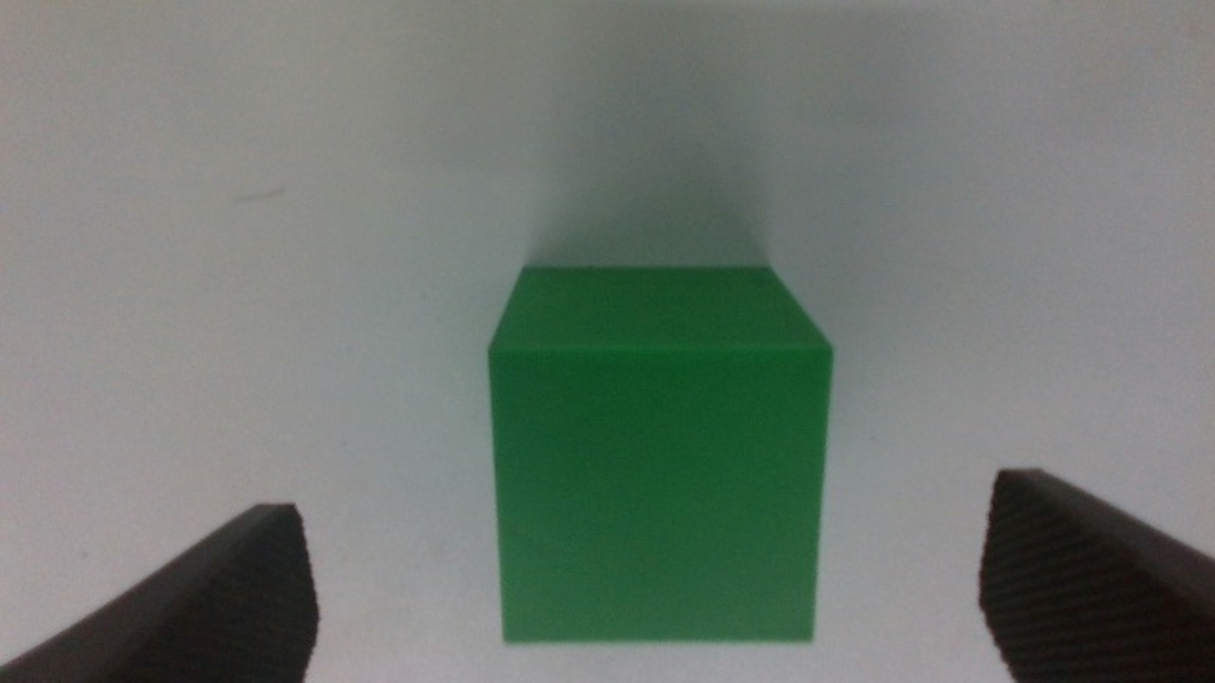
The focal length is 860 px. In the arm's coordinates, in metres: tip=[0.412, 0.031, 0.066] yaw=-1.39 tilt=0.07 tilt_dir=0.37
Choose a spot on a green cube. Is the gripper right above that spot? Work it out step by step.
Green cube: at (661, 456)
Spot straight below the gripper: (641, 498)
Error right in the picture: about 0.003 m
Error up in the picture: about 0.007 m
Picture right, in the arm's axes = (cos(yaw), sin(yaw)) = (cos(-1.39), sin(-1.39)) = (0.180, -0.984)
Picture up, in the arm's axes = (-sin(yaw), cos(yaw)) = (0.984, 0.180)
Move = error right * picture right + error up * picture up = 0.003 * (0.180, -0.984) + 0.007 * (0.984, 0.180) = (0.007, -0.002) m
Target = tip + move = (0.412, 0.031) + (0.007, -0.002) = (0.419, 0.029) m
Length of the move = sqrt(0.007^2 + (-0.002)^2) = 0.007 m
Lined up (within 0.02 m)? 0.007 < 0.02, so yes
